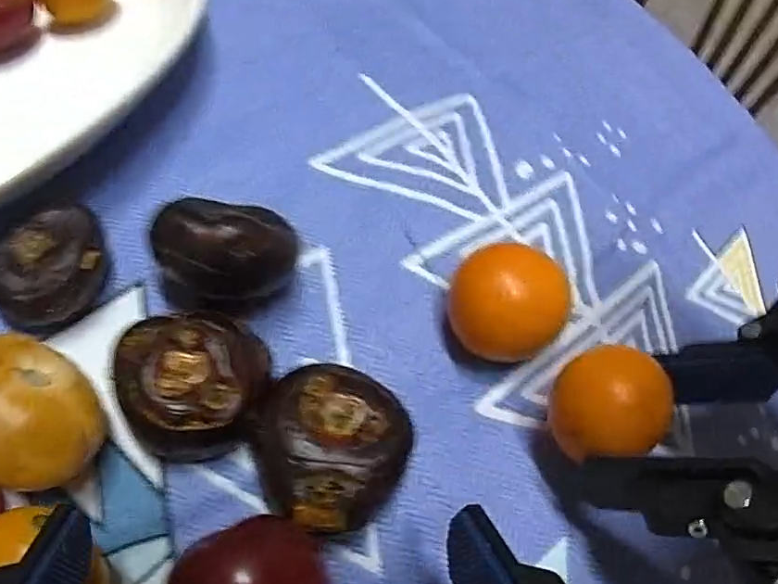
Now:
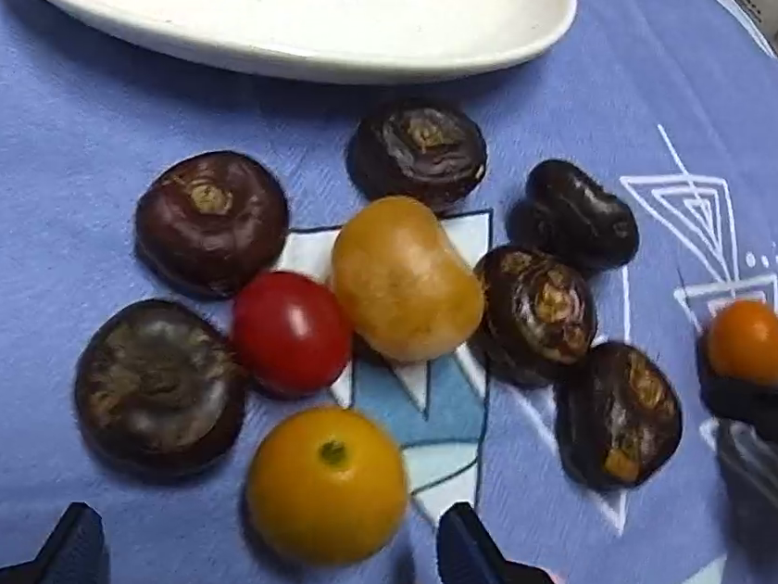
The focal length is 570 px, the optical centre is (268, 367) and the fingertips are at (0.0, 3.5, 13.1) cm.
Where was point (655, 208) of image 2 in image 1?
[365, 174]
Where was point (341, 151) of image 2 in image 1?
out of view
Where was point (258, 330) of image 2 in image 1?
out of view
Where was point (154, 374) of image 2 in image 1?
out of view
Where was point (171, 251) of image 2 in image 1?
out of view
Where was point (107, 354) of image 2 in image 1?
out of view
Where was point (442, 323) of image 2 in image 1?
[26, 457]
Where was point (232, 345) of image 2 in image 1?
out of view
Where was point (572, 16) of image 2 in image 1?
[191, 27]
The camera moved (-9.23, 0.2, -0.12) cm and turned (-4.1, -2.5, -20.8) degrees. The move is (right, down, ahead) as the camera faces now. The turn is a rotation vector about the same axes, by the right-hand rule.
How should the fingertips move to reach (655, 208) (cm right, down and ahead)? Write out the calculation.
In image 1: (365, 174)
Lens distortion: too large to triangulate
Estimated depth ≈ 18.9 cm
Right of the camera ≈ 16.0 cm
Down from the camera ≈ -6.6 cm
From the fingertips = (right, down, depth) - fingertips = (16.0, -6.6, 18.9) - (0.0, 3.5, 13.1) = (16.0, -10.1, 5.8) cm
Is that point where the fingertips would close? no
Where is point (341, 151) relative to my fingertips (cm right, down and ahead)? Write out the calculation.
In image 1: out of view, so can't triangulate
Estimated depth ≈ 17.4 cm
Right of the camera ≈ 2.4 cm
Down from the camera ≈ -7.0 cm
From the fingertips = (right, down, depth) - fingertips = (2.4, -7.0, 17.4) - (0.0, 3.5, 13.1) = (2.4, -10.5, 4.3) cm
Is that point where the fingertips would close? no
